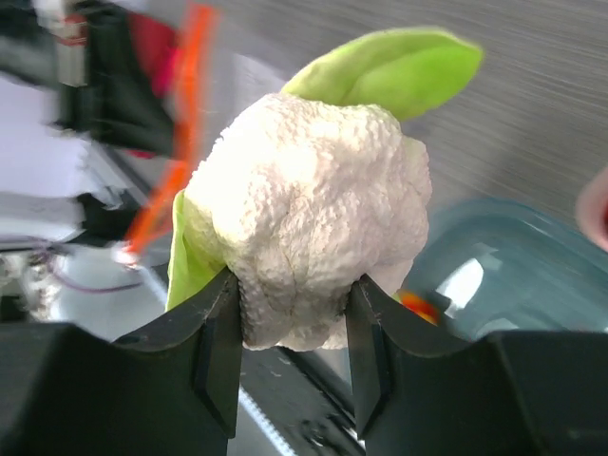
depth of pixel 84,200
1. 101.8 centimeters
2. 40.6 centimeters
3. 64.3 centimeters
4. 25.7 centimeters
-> 3. 64.3 centimeters
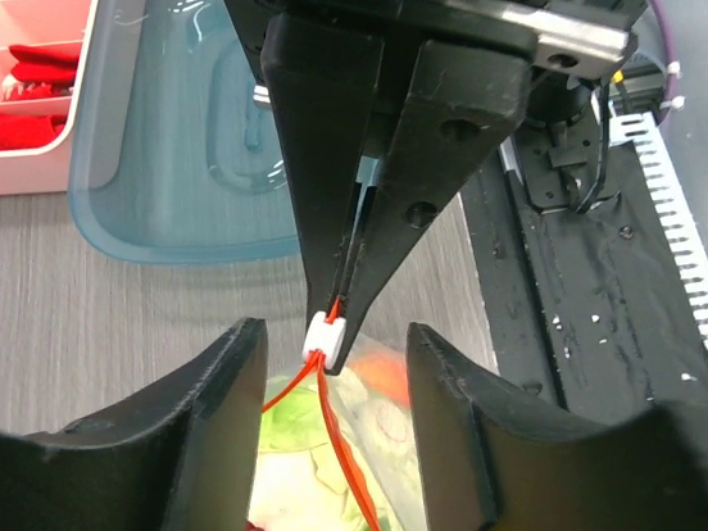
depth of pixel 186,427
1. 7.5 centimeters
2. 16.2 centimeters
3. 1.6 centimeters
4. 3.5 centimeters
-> 1. 7.5 centimeters
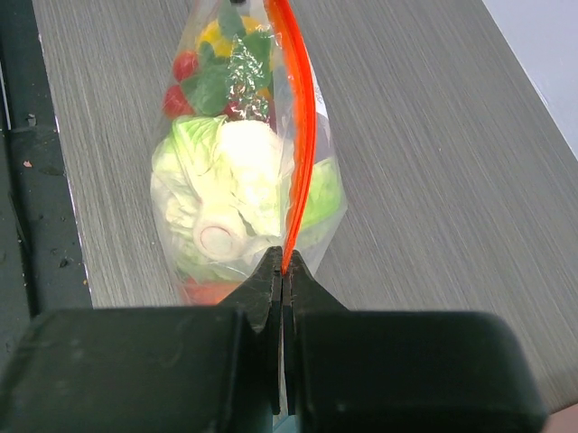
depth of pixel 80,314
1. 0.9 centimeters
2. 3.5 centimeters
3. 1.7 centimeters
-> 2. 3.5 centimeters
